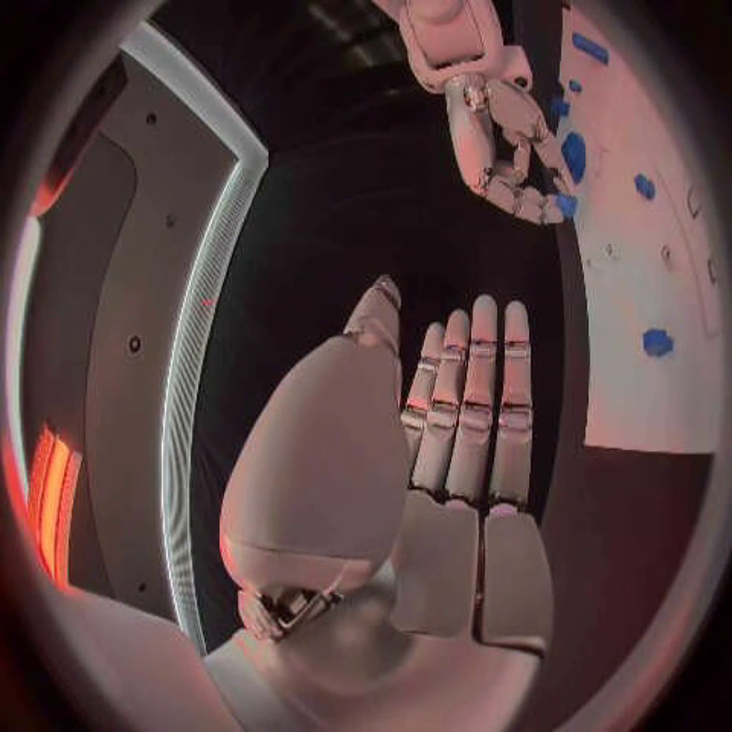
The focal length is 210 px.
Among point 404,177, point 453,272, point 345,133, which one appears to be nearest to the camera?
point 453,272

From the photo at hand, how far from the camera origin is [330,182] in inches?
40.25

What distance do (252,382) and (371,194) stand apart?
91.4 cm

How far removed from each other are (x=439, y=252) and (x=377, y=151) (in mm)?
752

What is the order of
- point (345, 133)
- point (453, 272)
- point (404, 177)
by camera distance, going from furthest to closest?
point (345, 133) > point (404, 177) > point (453, 272)

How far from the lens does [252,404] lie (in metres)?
0.824

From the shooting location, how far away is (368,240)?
2.722ft

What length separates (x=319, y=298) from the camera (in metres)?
0.833

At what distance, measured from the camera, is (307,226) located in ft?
3.200

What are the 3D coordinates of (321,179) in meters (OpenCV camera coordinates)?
(-0.299, -0.918, 1.060)

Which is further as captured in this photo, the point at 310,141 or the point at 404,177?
the point at 310,141

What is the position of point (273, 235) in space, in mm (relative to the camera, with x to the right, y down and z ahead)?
(-566, -615, 1057)

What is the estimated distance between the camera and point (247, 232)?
1185 millimetres

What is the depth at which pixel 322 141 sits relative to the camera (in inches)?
47.52

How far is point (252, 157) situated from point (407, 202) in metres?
1.458

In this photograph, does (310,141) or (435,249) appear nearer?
(435,249)

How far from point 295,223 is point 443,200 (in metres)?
0.782

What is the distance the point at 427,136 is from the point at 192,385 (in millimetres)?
1851

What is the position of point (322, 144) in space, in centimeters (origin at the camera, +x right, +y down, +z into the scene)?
(-35.4, -133.0, 119.3)

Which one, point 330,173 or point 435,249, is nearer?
point 435,249

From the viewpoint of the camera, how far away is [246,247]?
44.82 inches

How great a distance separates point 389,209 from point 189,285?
4.142 ft

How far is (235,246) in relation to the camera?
3.940 feet
